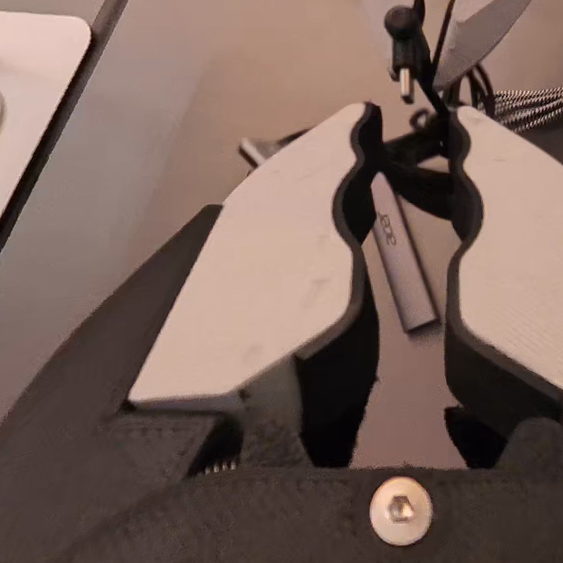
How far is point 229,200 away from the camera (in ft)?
0.328

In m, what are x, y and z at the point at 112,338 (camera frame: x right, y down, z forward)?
(-0.021, 0.006, 0.083)

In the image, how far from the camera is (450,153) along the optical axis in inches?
4.45

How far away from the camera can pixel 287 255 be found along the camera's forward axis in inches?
3.44

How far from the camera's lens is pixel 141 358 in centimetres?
8.0

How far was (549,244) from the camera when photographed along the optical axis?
7.8 centimetres

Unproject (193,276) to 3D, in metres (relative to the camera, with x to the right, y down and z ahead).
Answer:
(-0.012, -0.002, 0.088)

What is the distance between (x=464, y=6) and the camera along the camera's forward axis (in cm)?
12.1

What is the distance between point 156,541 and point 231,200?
5.5 cm

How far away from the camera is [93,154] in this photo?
425mm

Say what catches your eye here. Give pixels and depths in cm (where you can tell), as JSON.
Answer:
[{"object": "slim grey hub", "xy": [395, 259], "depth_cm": 31.3}, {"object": "black cable", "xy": [435, 111]}]

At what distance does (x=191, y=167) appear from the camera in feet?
1.278
